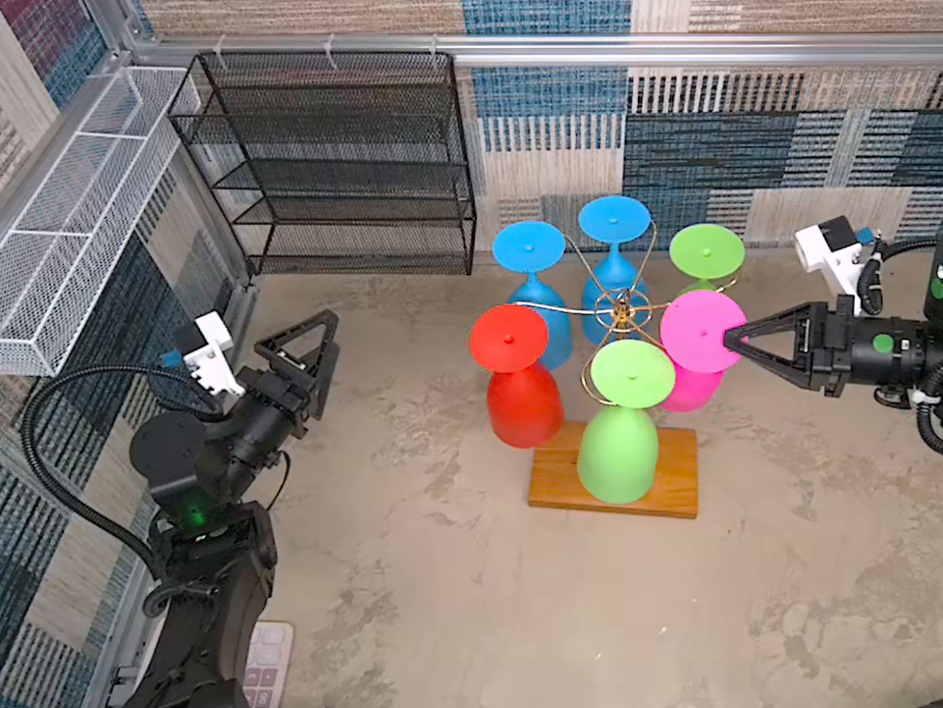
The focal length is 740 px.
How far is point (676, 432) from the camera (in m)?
0.99
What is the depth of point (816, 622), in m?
0.86
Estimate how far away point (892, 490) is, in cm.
96.3
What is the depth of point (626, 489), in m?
0.77
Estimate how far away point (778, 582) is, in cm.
89.2
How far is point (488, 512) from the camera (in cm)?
94.6
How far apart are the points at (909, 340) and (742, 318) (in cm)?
13.4
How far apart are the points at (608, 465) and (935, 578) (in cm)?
46.4
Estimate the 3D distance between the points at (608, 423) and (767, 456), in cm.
37.5
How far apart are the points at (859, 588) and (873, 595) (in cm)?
1.7
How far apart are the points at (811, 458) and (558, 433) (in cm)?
37.5
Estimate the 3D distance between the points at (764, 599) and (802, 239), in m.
0.46
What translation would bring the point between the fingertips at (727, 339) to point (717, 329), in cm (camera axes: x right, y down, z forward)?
-0.8, -0.9, 0.3
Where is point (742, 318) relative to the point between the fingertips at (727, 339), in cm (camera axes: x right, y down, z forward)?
1.3, -1.8, 0.1
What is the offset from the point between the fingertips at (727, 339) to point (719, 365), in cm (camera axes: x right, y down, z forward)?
-0.9, 2.3, -0.9
